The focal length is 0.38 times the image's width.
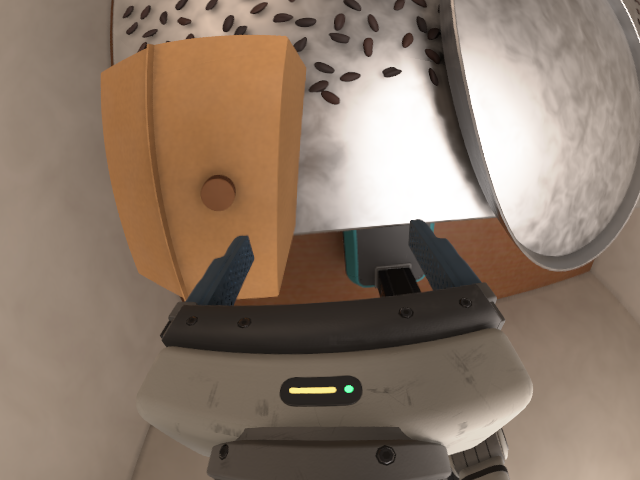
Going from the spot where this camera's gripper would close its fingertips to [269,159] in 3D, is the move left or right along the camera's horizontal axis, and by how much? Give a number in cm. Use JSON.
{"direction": "left", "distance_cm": 5.1}

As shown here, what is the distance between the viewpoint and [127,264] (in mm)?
1139

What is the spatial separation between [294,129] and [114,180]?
233 millimetres

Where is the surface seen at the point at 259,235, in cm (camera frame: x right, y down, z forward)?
(-6.1, -0.5, 24.1)

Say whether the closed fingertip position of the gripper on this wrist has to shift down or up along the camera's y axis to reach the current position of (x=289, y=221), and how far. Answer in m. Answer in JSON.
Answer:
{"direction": "up", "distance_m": 0.026}

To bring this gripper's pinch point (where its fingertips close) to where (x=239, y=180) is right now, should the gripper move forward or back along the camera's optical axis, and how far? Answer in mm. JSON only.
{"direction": "forward", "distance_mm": 42}

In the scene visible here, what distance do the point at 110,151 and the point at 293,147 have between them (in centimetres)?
22.8

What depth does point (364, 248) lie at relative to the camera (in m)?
1.078

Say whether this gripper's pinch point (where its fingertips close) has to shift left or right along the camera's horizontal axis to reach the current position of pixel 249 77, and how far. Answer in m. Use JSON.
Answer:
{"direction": "left", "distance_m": 0.063}

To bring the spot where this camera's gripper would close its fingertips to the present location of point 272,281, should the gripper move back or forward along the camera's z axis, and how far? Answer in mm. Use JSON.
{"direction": "forward", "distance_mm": 113}

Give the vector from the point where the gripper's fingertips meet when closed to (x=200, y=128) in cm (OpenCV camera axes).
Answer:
(-10.7, -9.4, 0.8)

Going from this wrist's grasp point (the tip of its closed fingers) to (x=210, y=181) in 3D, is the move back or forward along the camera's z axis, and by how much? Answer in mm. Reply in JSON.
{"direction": "forward", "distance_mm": 24}

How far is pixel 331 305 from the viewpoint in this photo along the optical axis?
0.247ft

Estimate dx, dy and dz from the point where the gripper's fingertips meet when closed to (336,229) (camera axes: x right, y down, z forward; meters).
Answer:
(0.024, -0.019, 0.285)

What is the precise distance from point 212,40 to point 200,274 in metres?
0.234

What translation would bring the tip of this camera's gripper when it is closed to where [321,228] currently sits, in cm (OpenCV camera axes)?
(-0.3, -2.1, 28.4)

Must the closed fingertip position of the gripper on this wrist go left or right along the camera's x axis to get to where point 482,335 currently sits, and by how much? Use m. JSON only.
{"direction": "right", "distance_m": 0.039}

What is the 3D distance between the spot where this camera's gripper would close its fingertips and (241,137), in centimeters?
11.5

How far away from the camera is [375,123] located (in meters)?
0.354

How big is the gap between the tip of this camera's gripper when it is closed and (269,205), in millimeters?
89
